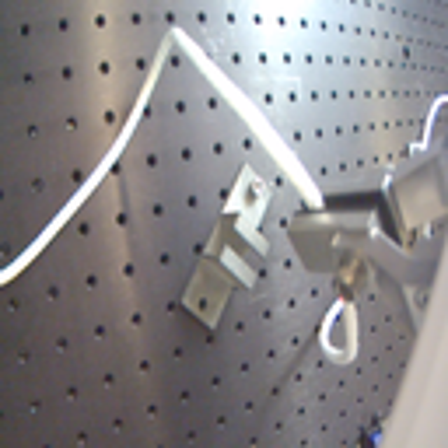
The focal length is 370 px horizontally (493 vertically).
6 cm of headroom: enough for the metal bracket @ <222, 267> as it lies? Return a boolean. true
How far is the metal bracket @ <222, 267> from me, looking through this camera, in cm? 23.6 cm
